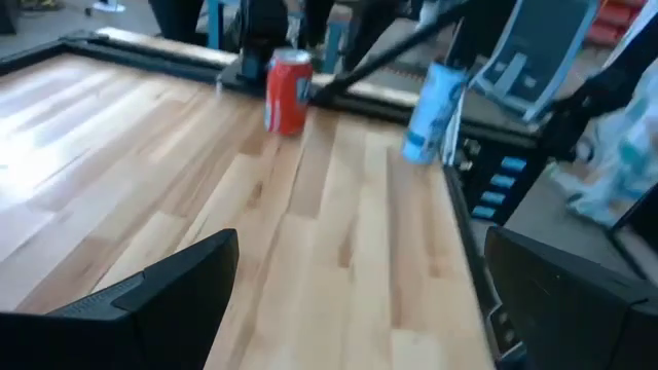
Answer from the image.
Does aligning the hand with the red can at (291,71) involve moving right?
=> Nope
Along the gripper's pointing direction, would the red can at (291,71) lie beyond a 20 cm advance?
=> Yep
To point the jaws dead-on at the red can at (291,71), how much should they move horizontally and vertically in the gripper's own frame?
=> Left 6.8 cm; up 5.0 cm
